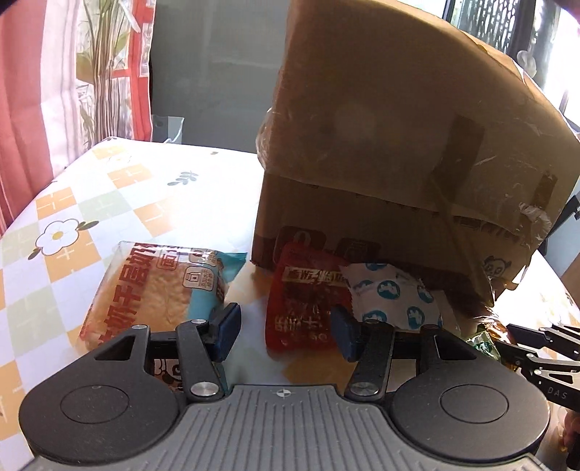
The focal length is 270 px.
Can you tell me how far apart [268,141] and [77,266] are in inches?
7.59

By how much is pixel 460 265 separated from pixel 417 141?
13.2 centimetres

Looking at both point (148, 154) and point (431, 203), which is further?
point (148, 154)

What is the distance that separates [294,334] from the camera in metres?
0.173

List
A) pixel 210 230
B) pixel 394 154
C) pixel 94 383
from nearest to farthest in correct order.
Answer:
pixel 94 383 → pixel 394 154 → pixel 210 230

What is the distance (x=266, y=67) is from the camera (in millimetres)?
1106

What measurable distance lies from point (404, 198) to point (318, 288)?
8.5cm

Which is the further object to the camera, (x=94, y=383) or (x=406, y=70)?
(x=406, y=70)

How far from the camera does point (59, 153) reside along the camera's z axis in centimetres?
30.8

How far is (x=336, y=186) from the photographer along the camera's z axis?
0.168 m

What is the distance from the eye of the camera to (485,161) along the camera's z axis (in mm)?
142

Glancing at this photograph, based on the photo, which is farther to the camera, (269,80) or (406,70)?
(269,80)

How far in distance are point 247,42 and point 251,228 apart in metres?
1.194

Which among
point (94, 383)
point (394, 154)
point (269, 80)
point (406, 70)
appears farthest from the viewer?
point (269, 80)

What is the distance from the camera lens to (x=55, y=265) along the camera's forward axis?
180 millimetres

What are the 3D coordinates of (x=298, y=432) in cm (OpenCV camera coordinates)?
(0.3, 3.9, 4.7)

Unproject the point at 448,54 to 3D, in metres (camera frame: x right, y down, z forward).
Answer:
(0.092, -0.107, 0.102)

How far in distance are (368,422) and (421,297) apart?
0.471 feet

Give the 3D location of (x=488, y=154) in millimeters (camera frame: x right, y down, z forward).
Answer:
(140, -62, 139)

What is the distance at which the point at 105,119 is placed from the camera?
418mm

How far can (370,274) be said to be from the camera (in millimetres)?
180

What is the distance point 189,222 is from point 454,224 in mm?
239

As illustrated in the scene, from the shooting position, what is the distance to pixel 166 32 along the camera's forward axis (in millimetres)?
888
